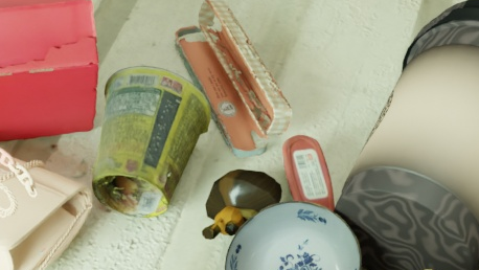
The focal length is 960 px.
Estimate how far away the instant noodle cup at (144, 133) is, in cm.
85.3
